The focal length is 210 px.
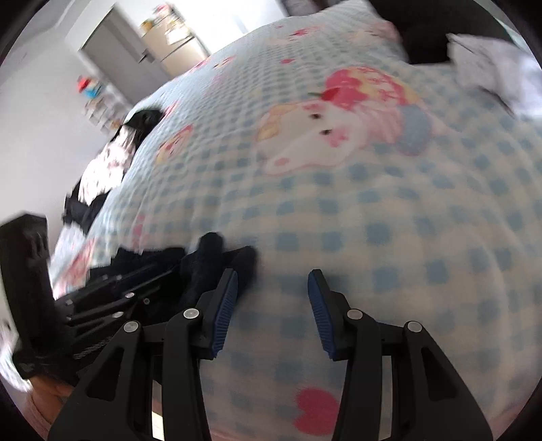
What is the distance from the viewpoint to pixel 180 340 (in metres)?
0.060

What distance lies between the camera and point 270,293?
12.7 centimetres

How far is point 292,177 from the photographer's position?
6.89 inches

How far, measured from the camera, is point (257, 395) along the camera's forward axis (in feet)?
0.315

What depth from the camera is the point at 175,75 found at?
5.345 feet

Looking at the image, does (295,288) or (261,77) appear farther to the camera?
(261,77)

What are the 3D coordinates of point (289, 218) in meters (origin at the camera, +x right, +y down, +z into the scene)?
(0.014, -0.002, 0.150)

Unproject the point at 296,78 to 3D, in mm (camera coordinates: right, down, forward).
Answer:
(46, -244, 296)

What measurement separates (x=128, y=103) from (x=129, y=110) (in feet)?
0.422

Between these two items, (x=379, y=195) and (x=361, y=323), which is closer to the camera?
(x=361, y=323)

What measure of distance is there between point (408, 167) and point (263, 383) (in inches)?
7.00

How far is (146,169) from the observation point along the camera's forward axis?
387mm

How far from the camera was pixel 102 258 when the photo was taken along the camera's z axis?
28.3 centimetres

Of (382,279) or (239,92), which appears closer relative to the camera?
(382,279)

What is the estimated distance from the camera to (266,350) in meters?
0.110

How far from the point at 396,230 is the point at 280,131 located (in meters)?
0.176

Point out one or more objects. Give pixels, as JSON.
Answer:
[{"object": "shelf", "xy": [101, 101]}]

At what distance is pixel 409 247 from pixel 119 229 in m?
0.397
